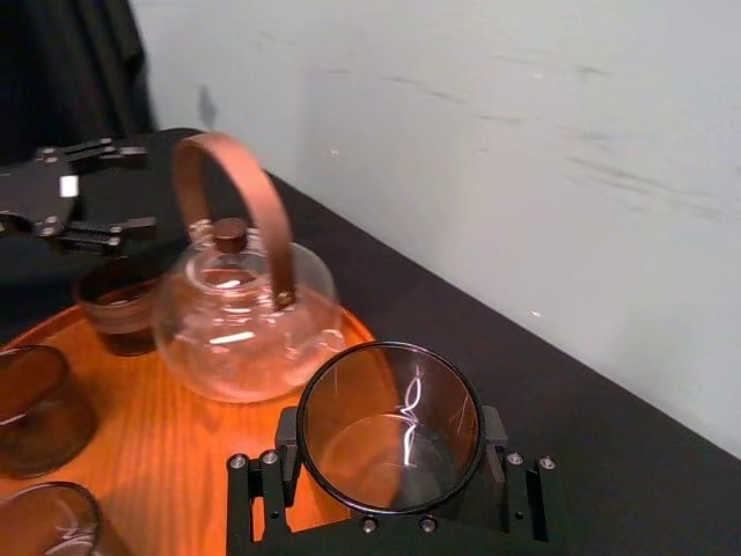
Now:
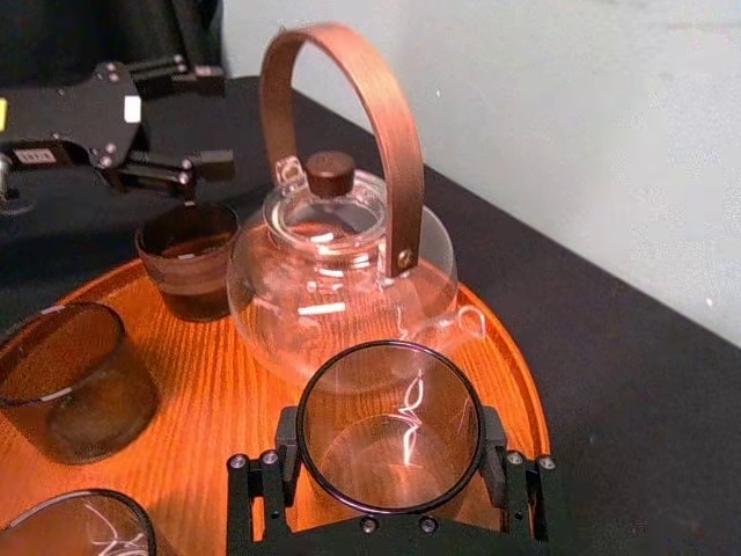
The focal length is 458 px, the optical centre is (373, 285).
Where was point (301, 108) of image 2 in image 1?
hidden
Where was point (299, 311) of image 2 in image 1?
[213, 341]
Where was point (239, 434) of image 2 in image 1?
[168, 445]
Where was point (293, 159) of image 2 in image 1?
[205, 221]
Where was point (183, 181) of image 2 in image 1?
[115, 243]
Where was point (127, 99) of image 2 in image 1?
[64, 178]
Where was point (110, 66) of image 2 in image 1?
[47, 150]
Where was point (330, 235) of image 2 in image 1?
[235, 281]
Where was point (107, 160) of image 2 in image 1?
[49, 230]
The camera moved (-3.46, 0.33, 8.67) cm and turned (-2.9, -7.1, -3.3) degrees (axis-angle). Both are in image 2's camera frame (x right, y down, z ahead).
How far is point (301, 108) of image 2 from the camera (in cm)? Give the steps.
Match in image 1: hidden, so can't triangulate
Estimated depth ≈ 64.9 cm
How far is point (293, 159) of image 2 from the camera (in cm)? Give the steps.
Match in image 1: (205, 221)
Lens distortion: small
With the camera's turn undone = (205, 221) rotated by (2.9, 7.1, 3.3) degrees = (270, 192)
Parallax in y = 192 − 159 = 33 px
Pixels from centre = 192 − 285 = -93 px
Depth = (focal length × move down − pixels from centre × move ahead) / parallax = (458 × 0.33 − (-93) × 8.67) / 33 = (151.14 − (-806.31)) / 33 = 957.45 / 33 = 29.0 cm
